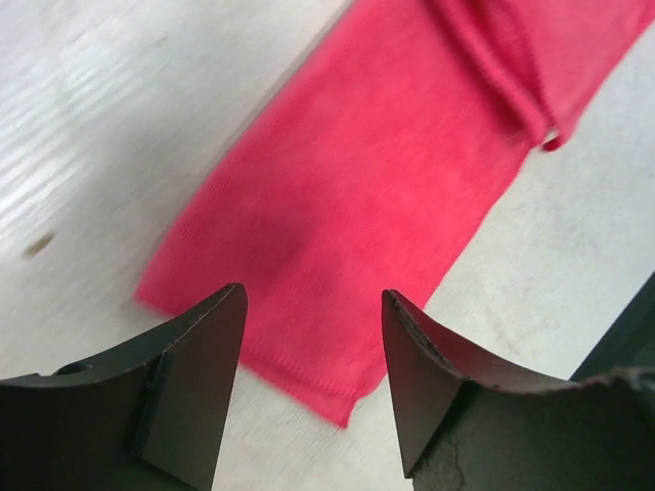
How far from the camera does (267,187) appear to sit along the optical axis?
0.183m

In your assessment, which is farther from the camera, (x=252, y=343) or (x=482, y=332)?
(x=482, y=332)

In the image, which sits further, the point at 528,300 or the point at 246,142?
the point at 528,300

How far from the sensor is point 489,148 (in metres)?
0.235

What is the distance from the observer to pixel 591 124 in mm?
278

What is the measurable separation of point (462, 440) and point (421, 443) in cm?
2.7

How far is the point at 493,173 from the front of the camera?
24.2 cm

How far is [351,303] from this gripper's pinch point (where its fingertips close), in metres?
0.072

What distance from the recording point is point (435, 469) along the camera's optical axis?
0.077m

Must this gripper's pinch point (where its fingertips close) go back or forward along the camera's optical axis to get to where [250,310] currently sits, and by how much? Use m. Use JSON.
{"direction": "forward", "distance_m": 0.044}

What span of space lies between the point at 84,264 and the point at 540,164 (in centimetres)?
26.9

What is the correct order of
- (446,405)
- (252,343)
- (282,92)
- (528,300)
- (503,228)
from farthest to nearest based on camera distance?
(528,300), (503,228), (252,343), (282,92), (446,405)

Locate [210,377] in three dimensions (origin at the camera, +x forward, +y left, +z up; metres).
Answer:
(0.108, 0.031, -0.034)

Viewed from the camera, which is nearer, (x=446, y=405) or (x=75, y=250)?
(x=446, y=405)

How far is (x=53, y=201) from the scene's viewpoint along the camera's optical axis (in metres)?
0.150

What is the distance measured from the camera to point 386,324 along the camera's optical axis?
137 millimetres

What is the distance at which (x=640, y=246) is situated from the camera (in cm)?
34.5

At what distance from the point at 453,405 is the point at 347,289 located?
0.150m

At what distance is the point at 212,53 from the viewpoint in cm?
16.2

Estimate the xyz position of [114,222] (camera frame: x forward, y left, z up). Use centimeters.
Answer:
(16.0, 8.5, 1.1)

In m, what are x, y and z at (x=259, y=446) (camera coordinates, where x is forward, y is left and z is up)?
(0.217, 0.036, -0.107)

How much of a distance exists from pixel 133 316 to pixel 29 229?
52 mm

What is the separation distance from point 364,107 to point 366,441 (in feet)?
0.651

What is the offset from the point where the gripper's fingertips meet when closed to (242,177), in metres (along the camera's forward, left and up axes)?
(0.028, 0.032, 0.049)

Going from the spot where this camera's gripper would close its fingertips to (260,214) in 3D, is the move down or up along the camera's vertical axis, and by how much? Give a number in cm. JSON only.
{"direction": "up", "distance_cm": 3.4}

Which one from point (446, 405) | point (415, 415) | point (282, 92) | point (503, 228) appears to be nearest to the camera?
point (446, 405)

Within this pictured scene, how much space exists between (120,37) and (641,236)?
40.4cm
